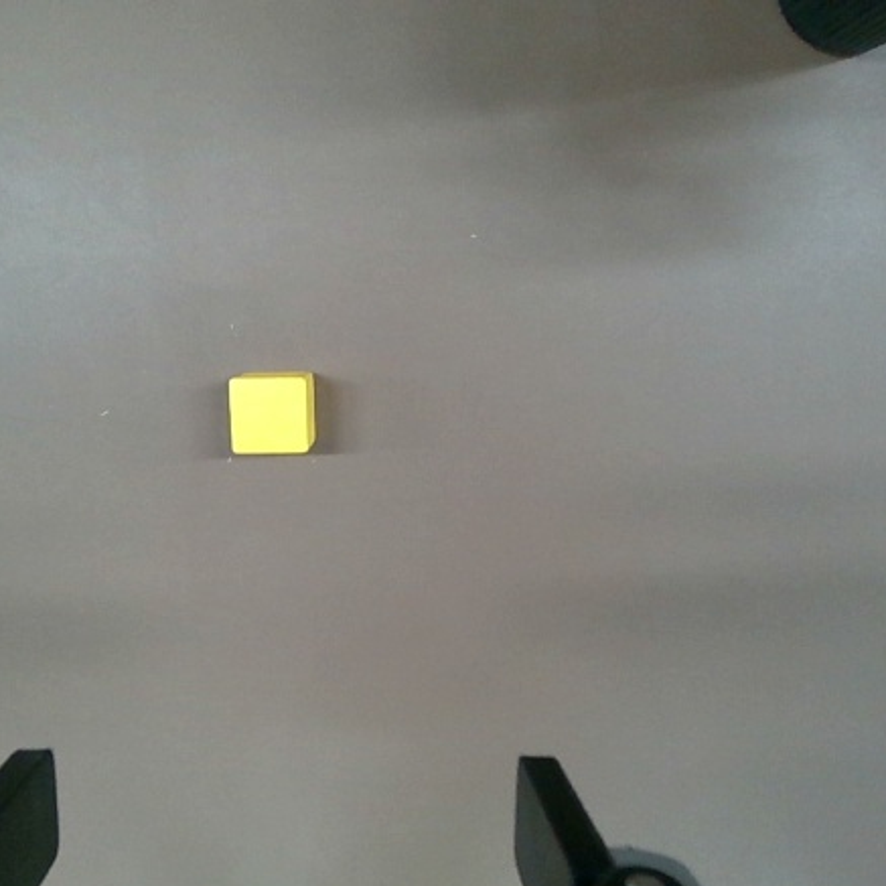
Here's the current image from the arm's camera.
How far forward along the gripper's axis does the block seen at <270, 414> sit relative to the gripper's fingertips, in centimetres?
~35.2cm

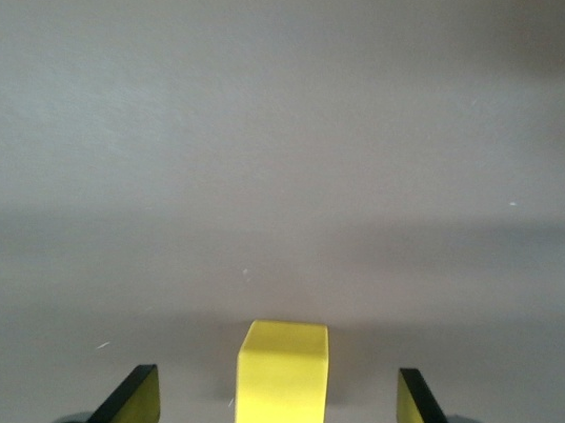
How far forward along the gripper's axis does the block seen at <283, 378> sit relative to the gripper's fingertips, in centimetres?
~5.5cm

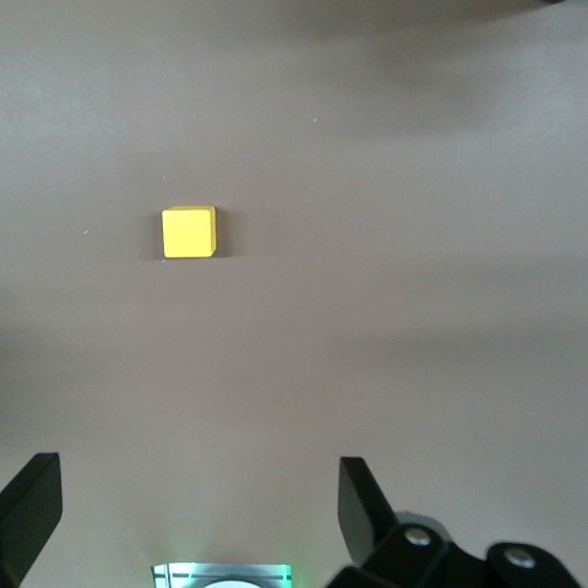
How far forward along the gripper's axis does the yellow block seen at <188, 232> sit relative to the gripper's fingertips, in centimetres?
~33.9cm

